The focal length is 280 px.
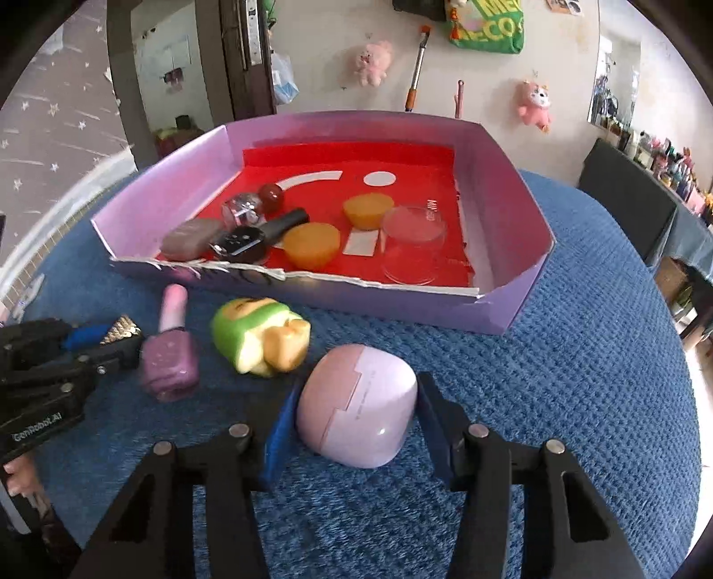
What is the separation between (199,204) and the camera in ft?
0.842

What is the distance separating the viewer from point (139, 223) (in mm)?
192

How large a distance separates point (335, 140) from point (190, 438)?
0.307m

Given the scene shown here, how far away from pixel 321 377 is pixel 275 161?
28.6 cm

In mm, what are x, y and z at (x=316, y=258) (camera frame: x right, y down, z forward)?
(-25, -30, 163)

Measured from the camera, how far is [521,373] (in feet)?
0.409

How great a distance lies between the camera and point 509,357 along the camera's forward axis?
0.131 meters

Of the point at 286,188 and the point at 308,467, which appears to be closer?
the point at 308,467

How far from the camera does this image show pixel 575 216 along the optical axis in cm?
23.4

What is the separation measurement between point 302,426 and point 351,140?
0.936ft

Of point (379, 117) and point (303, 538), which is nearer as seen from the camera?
point (303, 538)

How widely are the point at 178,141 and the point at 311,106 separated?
3.489m

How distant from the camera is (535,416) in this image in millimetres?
109

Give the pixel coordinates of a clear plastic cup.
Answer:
(412, 245)

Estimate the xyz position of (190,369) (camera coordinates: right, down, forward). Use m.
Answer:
(-0.085, 0.031, 0.118)

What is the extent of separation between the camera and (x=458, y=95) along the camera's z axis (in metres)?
0.796

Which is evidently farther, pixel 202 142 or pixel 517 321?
pixel 202 142

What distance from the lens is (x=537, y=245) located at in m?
0.101
